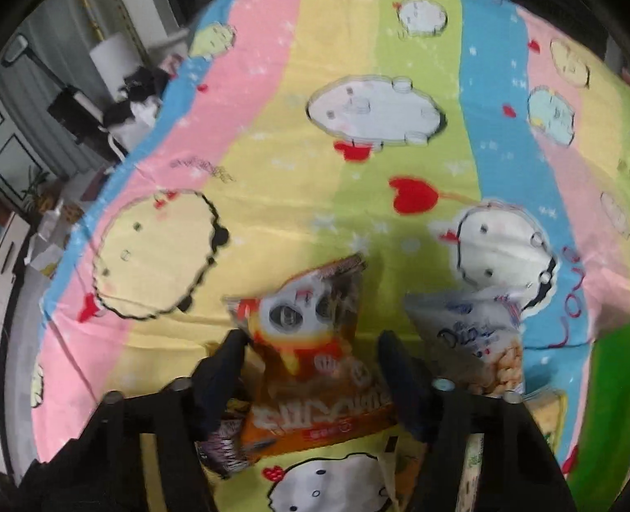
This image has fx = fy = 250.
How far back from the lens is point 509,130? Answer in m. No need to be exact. ~0.22 m
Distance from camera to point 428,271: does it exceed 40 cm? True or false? false
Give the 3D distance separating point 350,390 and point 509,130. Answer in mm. ~344 mm
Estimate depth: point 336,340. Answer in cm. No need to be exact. ~10 cm
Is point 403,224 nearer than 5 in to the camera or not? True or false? false
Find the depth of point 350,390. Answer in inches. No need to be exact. ~4 in
